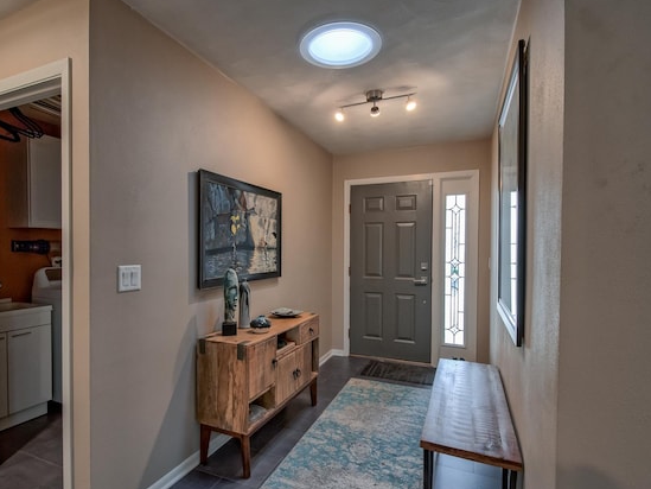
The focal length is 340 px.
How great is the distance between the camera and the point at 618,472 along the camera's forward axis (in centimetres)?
79

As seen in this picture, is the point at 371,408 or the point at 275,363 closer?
the point at 275,363

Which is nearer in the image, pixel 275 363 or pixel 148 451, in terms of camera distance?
pixel 148 451

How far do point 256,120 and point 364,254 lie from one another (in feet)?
6.70

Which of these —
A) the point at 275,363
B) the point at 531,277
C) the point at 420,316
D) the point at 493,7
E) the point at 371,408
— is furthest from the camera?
the point at 420,316

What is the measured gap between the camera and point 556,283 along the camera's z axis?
87 cm

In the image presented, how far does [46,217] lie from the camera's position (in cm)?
270

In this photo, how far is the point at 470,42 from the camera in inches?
73.4

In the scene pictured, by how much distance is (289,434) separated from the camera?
231 cm

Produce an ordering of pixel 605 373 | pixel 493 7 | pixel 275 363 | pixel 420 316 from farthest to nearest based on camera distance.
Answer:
pixel 420 316 → pixel 275 363 → pixel 493 7 → pixel 605 373

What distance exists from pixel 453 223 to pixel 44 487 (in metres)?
3.78

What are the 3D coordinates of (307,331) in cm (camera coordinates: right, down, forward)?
(-14, 68, 262)

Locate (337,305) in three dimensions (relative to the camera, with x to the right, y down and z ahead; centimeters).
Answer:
(14, 74, 410)

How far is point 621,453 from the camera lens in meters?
0.79

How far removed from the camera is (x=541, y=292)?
1.04 m

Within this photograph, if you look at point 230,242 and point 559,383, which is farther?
point 230,242

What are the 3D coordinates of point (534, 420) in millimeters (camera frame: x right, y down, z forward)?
(676, 573, 1128)

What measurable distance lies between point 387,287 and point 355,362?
919 millimetres

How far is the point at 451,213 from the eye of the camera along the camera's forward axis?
12.2 ft

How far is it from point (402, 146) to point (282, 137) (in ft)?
4.88

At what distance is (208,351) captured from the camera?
1.94m

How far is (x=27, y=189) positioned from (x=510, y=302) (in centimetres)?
346

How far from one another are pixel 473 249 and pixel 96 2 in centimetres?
352
